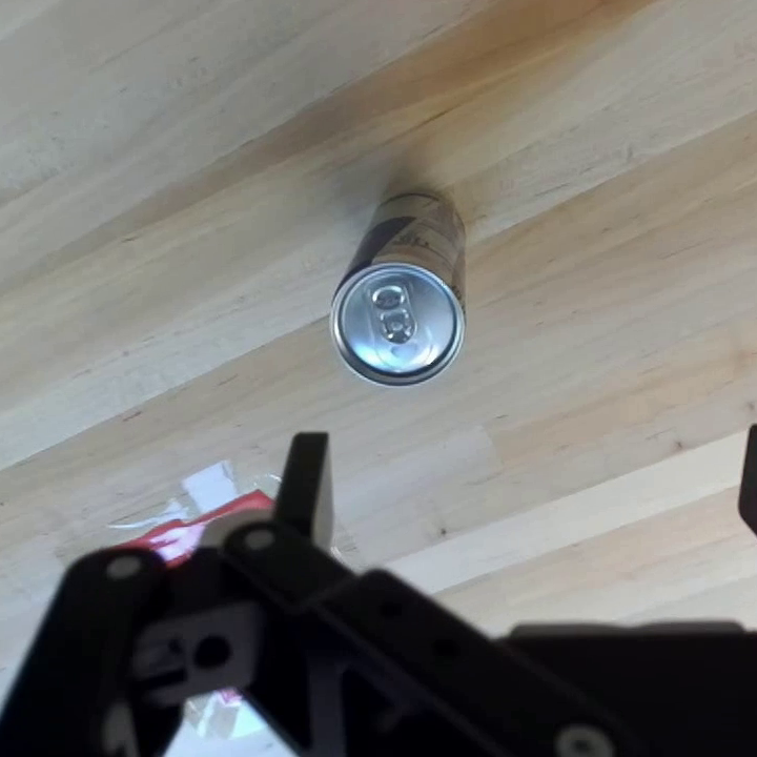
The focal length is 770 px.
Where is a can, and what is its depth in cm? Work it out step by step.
Location: (396, 313)
Opposite edges: (338, 289), (463, 289)
Span in the image = 463 - 338 = 125 px
Actual span ≈ 4.7 cm
Distance = focal length × actual span / span in the image = 770 × 4.7 / 125 = 29.0 cm
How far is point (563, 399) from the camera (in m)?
0.443
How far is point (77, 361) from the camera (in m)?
0.459
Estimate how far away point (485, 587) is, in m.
0.503
